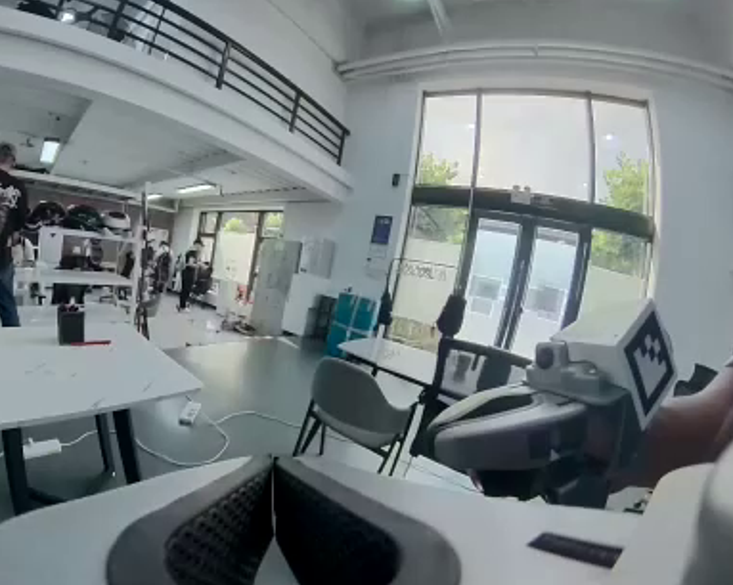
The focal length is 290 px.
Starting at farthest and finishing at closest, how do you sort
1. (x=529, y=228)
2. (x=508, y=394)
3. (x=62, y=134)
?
(x=529, y=228), (x=62, y=134), (x=508, y=394)

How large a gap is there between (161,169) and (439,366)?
5.43 m

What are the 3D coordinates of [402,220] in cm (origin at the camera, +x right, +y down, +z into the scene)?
(59.4, -112.8, 472.2)

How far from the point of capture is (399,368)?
1.55m

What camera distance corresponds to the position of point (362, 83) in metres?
4.98

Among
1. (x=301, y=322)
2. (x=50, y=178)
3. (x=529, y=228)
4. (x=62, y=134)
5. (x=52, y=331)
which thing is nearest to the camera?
(x=52, y=331)

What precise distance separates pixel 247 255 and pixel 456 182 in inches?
169.30

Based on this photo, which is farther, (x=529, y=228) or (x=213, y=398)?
(x=529, y=228)

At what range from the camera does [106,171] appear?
3.87m

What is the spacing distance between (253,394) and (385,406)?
1502 millimetres

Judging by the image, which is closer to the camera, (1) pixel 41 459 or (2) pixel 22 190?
(1) pixel 41 459

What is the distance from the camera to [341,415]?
1.21 metres

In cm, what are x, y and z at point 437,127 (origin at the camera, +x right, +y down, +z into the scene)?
(129.7, -273.3, 474.6)

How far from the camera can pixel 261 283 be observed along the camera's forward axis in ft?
16.96

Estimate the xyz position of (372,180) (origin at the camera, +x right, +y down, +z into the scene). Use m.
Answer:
(0.154, -1.883, 4.905)

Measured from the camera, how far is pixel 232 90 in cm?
284.1

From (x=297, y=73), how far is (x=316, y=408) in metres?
4.63

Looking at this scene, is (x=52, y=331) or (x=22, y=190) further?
(x=22, y=190)

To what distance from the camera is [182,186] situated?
15.042 feet

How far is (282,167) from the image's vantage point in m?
3.56

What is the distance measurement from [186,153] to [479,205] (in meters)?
4.51

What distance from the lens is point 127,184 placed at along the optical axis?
4493mm

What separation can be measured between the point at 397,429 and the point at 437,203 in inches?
162.85
